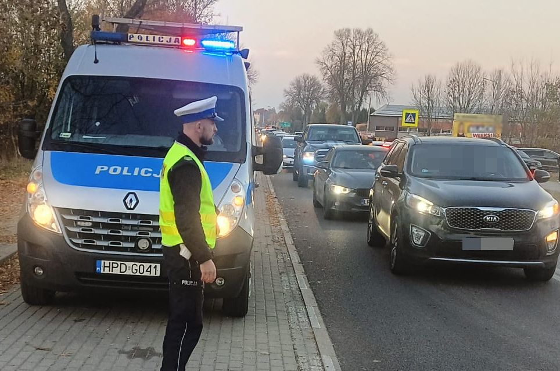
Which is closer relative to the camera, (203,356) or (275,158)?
(203,356)

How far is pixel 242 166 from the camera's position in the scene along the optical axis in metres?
5.96

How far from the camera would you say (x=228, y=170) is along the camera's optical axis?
580 centimetres

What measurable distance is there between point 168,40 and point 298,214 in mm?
8209

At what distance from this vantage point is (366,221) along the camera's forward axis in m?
13.6

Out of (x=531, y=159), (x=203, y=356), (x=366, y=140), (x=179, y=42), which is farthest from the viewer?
(x=531, y=159)

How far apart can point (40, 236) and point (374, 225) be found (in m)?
6.08

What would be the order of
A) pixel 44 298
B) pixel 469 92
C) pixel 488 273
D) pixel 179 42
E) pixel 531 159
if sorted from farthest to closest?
pixel 469 92 → pixel 531 159 → pixel 488 273 → pixel 179 42 → pixel 44 298

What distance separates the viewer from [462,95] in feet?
203

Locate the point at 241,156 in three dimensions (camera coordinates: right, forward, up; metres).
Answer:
(-0.37, 6.11, 0.28)

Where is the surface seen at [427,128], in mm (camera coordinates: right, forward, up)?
(15695, 67750, 6013)

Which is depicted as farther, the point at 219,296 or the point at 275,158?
the point at 275,158

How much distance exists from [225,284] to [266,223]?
297 inches

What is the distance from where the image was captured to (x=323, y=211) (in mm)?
14891

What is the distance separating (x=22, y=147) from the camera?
639 cm

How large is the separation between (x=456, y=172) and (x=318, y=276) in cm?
234

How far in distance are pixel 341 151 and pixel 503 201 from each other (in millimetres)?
7825

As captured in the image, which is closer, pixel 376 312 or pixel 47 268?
pixel 47 268

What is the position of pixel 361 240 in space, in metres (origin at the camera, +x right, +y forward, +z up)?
(1.43, 11.20, -0.96)

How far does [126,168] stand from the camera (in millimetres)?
5602

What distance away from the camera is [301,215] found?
579 inches

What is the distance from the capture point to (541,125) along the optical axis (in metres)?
48.4

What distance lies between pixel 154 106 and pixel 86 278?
1900mm
